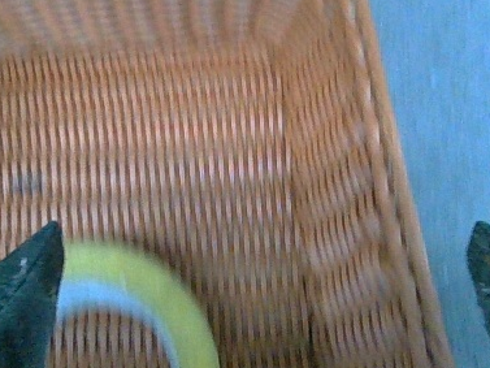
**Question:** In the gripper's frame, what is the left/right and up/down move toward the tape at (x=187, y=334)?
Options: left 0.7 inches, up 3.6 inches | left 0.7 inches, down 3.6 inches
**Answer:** left 0.7 inches, down 3.6 inches

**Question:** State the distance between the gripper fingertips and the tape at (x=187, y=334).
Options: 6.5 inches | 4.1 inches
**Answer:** 4.1 inches

